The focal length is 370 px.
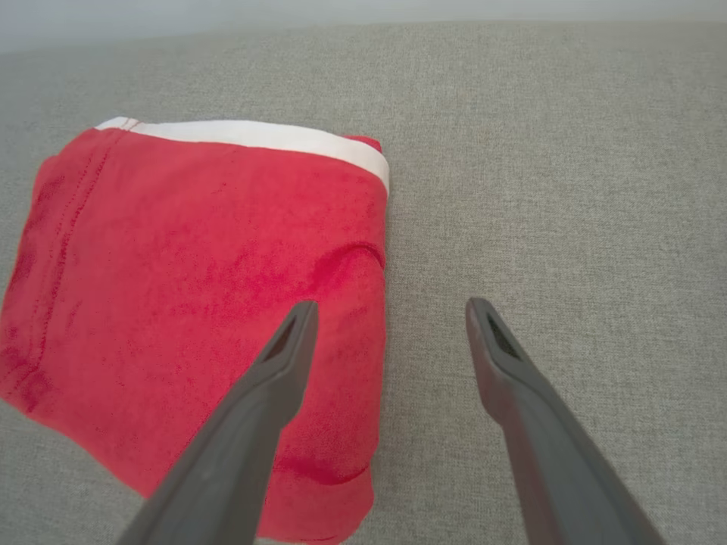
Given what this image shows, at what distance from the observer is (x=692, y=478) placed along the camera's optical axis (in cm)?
13.4

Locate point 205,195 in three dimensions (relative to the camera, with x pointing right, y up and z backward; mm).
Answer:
(-71, 34, -180)

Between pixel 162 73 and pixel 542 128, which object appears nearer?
pixel 542 128

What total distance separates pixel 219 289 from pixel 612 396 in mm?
180

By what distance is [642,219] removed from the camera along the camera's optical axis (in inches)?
7.21

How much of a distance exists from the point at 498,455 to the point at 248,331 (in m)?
0.12

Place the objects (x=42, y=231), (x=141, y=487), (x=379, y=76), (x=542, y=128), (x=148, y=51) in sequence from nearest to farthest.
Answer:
1. (x=141, y=487)
2. (x=42, y=231)
3. (x=542, y=128)
4. (x=379, y=76)
5. (x=148, y=51)

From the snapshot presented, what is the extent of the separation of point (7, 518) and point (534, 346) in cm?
27.8

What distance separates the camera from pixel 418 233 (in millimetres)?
201

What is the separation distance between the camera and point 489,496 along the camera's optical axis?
0.15 metres

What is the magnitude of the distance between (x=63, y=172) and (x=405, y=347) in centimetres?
17.7

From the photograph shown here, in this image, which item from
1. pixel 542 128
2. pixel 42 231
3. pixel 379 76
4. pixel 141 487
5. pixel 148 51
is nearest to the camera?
pixel 141 487

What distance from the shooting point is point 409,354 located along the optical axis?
0.578 ft

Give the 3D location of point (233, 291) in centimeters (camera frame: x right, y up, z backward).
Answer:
(-5.5, -0.8, -16.7)

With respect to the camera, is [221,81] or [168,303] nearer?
[168,303]

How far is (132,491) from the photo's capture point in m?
0.18

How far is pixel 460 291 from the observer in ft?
0.60

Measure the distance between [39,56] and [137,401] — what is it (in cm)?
37.0

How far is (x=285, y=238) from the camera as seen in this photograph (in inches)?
6.76

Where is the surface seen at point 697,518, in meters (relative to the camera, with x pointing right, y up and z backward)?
(0.138, -0.102, -0.129)

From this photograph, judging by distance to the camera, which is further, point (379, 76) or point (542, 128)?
point (379, 76)

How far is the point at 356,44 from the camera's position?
0.966 ft

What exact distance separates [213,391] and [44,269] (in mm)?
94
